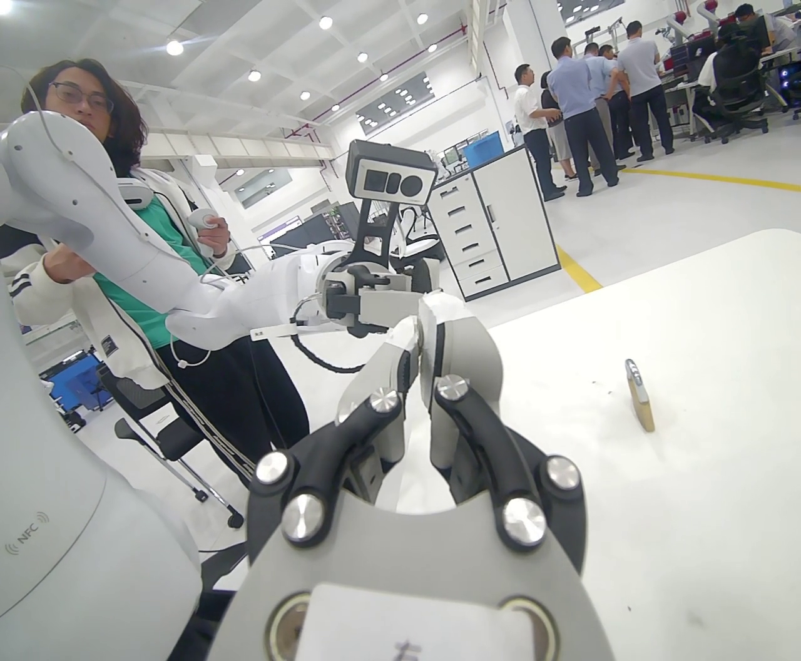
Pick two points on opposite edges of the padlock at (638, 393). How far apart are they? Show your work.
Physical size: about 7.0 cm
Edges: (630, 358), (648, 432)
Size in the image = sqrt((648 - 630)^2 + (432 - 358)^2) = 76 px
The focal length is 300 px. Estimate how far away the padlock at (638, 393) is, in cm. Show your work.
Depth = focal length * physical size / size in the image = 300 * 7.0 / 76 = 27.6 cm
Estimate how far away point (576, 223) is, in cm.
288.4
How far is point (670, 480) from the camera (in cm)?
22.0
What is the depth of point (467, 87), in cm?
539.7
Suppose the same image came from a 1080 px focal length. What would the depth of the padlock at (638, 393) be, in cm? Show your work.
Depth = focal length * physical size / size in the image = 1080 * 7.0 / 76 = 99.5 cm
